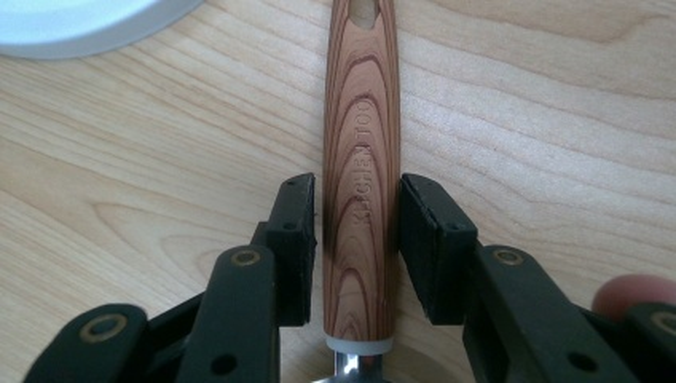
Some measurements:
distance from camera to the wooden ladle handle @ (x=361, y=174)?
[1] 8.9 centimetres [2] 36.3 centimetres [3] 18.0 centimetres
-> 1
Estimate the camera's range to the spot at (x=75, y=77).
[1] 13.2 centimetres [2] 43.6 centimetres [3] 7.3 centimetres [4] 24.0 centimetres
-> 1
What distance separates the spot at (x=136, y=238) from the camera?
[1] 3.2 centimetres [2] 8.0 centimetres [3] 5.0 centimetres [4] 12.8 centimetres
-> 4
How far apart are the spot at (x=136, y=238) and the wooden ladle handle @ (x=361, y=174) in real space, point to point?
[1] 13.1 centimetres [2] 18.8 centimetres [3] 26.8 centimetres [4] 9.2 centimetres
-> 4
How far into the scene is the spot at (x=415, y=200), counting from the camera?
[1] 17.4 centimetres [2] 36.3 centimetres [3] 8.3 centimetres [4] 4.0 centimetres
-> 3
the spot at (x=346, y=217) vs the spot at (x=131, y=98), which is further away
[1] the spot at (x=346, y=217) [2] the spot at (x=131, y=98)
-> 2
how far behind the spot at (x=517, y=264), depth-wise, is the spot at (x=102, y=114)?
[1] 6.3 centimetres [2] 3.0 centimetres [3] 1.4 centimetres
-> 1
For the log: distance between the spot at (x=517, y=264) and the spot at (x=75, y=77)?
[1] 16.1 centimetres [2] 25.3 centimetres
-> 1
